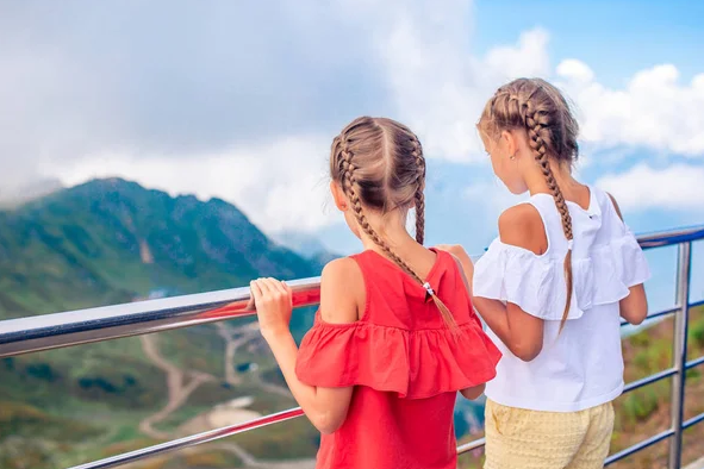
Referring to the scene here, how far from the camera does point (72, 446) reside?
19602 mm

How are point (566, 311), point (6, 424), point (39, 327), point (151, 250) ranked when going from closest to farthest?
point (39, 327), point (566, 311), point (6, 424), point (151, 250)

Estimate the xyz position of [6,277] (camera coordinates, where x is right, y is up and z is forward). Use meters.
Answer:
(-10.64, -1.34, 19.80)

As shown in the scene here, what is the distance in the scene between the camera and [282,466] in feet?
66.4

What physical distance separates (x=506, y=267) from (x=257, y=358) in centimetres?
2065

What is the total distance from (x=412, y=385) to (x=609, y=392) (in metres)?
0.44

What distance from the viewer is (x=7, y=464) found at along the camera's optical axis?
18.2 metres

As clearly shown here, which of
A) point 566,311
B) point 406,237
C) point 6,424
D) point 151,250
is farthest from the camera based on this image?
point 151,250

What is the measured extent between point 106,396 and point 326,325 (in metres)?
20.4

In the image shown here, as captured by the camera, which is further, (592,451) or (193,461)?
(193,461)

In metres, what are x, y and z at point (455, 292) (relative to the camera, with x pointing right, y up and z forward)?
(0.13, -0.07, 0.78)

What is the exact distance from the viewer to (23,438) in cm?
1789

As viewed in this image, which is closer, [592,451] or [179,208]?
[592,451]

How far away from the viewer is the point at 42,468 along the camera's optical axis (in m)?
16.3

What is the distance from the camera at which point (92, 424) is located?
19335mm

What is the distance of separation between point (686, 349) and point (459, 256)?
3.20ft

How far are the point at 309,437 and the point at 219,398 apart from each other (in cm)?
319

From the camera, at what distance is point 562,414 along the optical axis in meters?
0.97

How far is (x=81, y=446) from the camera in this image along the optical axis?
65.6 ft

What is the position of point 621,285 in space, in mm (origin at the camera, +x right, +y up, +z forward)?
(424, -80, 1009)

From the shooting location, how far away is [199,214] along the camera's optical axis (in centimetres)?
2280

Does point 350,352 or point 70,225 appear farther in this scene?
point 70,225

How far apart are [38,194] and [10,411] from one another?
632 cm
